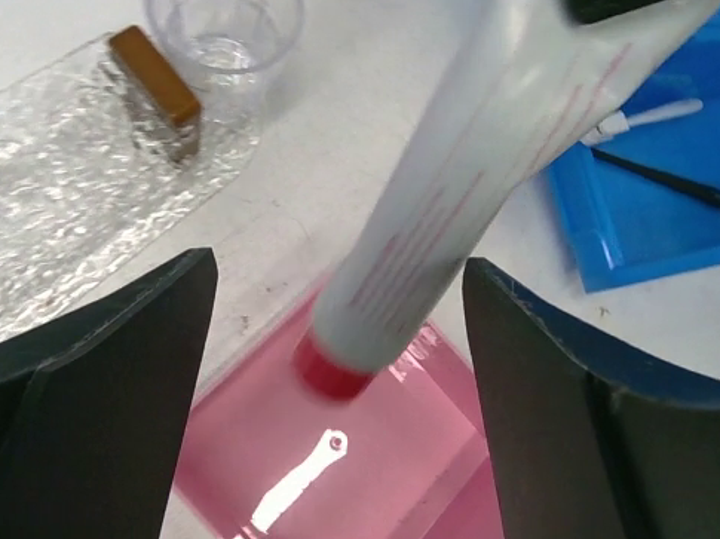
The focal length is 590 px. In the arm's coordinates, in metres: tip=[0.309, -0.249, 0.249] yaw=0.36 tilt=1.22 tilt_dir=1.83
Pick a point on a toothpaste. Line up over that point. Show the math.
Toothpaste: at (449, 193)
Where the gripper would land: (322, 278)
Offset right in the picture ~ 0.023 m
Offset up in the picture ~ 0.015 m
Picture right, in the arm's axes = (cos(yaw), sin(yaw)) = (cos(0.36), sin(0.36)) = (0.936, 0.352)
Picture up, in the arm's axes = (-sin(yaw), cos(yaw)) = (-0.352, 0.936)
Move = offset right * picture right + offset up * picture up = 0.023 * (0.936, 0.352) + 0.015 * (-0.352, 0.936) = (0.016, 0.022) m
New position = tip + move = (0.309, -0.249) + (0.016, 0.022) = (0.325, -0.227) m
Length of the move = sqrt(0.016**2 + 0.022**2) = 0.027 m
Lined up to begin with (within 0.02 m)? 0.027 >= 0.02, so no
